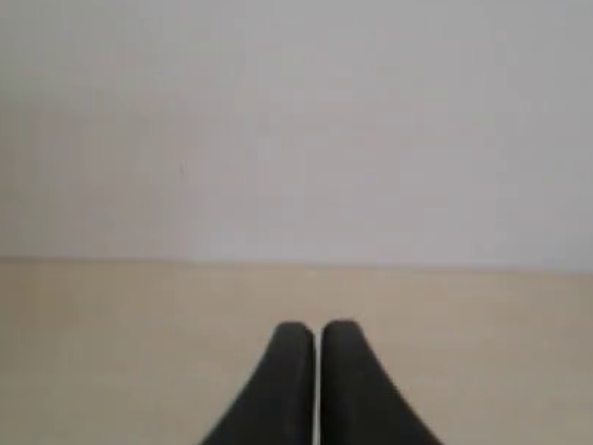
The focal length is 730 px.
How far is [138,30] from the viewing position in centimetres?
48.8

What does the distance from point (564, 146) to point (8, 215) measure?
1.447 feet

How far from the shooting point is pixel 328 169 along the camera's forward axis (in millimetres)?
572

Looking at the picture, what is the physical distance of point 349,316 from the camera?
1.968ft

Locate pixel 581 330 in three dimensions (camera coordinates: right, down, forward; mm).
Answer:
(238, 89, 608)

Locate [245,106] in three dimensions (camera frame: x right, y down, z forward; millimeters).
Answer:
(-37, -85, 530)

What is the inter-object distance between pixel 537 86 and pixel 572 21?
54 millimetres

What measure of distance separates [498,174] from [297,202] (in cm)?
16.4

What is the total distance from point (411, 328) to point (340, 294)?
6.6 cm

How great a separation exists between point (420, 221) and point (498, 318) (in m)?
0.103

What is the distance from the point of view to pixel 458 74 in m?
0.519

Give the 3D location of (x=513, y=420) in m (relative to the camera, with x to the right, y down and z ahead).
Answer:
(0.157, 0.142, 0.532)

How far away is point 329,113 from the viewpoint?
0.537 meters

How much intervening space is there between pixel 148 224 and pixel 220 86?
0.476 ft

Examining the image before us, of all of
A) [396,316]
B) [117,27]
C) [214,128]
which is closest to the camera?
[117,27]

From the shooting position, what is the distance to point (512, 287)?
0.642 meters

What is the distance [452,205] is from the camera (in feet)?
1.972

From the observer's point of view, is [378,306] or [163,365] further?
[378,306]

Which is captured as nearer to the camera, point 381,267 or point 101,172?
point 101,172

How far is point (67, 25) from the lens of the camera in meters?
0.485

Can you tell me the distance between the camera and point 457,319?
606 millimetres

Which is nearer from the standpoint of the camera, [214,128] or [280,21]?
[280,21]

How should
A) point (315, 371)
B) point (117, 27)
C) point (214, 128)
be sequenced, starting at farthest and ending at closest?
point (214, 128) → point (117, 27) → point (315, 371)
